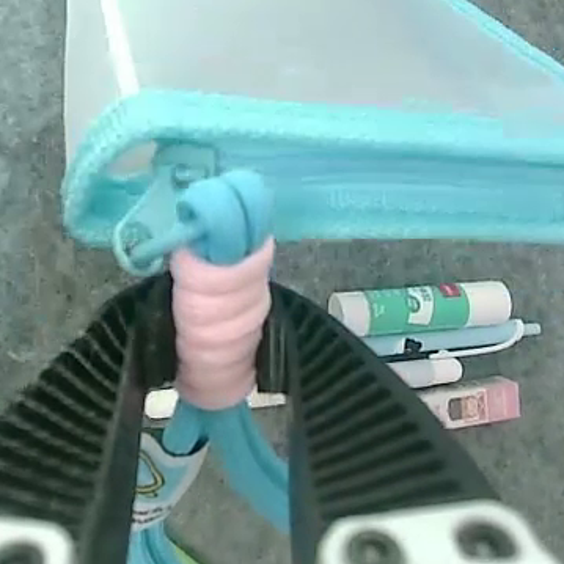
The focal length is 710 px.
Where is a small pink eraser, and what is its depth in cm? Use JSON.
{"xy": [483, 401], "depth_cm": 31.8}
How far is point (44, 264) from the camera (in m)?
0.282
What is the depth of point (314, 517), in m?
0.082
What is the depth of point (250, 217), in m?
0.120
